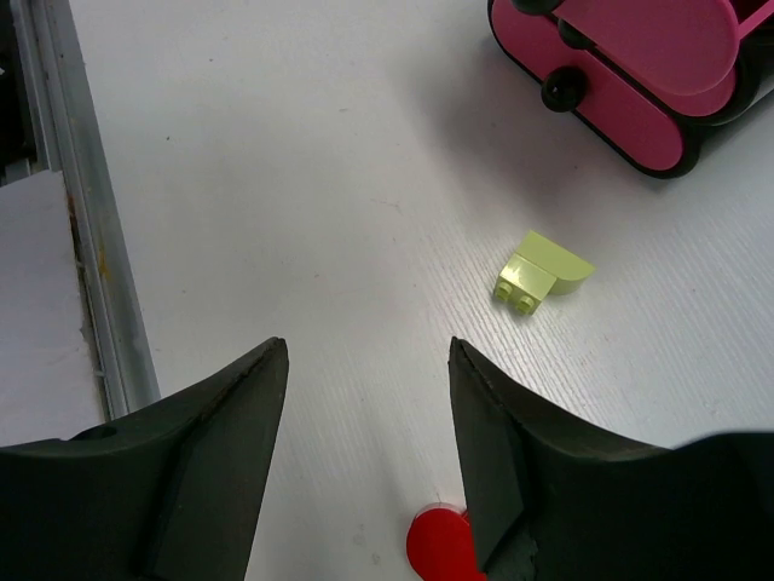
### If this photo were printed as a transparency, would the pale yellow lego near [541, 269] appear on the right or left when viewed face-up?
Right.

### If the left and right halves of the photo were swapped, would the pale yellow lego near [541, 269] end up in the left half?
Yes.

